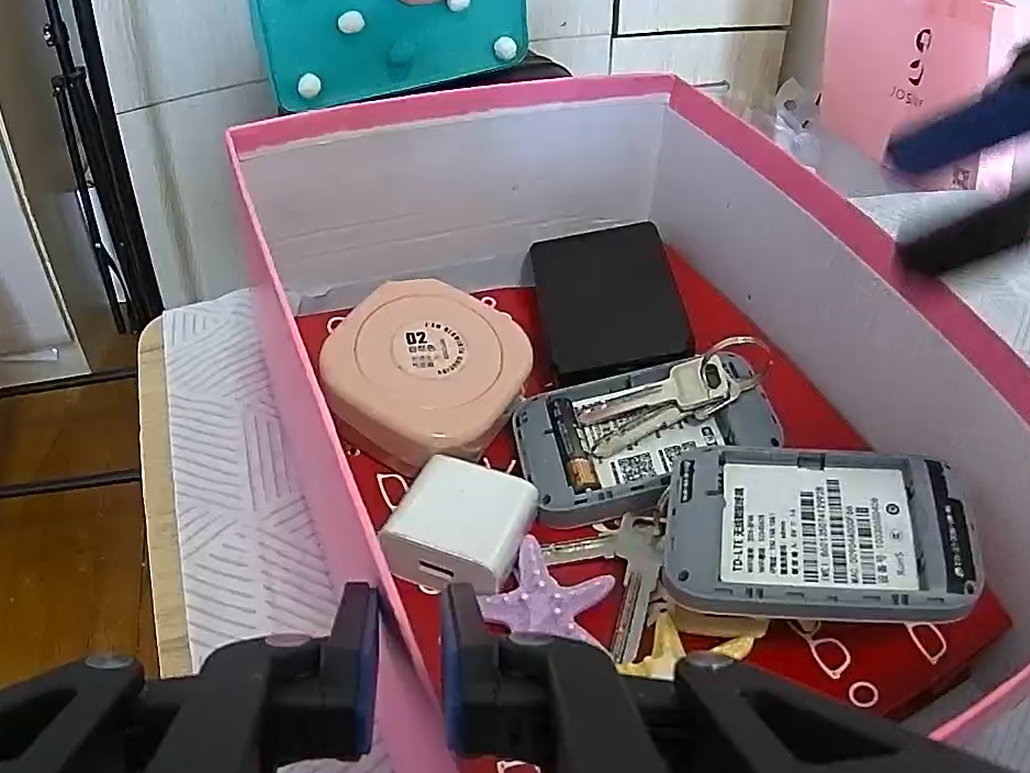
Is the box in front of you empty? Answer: No, it holds several things
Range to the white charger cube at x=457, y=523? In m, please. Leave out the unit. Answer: 0.268
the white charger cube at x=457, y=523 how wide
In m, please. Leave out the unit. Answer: 0.044
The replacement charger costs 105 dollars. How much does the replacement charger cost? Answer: 105 dollars
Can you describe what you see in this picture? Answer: A pink-rimmed box with a red bottom holds keys, a white charger cube, a peach case, a black box, two grey devices with their insides exposed and star-shaped pieces, with dark gripper jaws at the front.
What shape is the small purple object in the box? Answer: A starfish, or five-pointed star
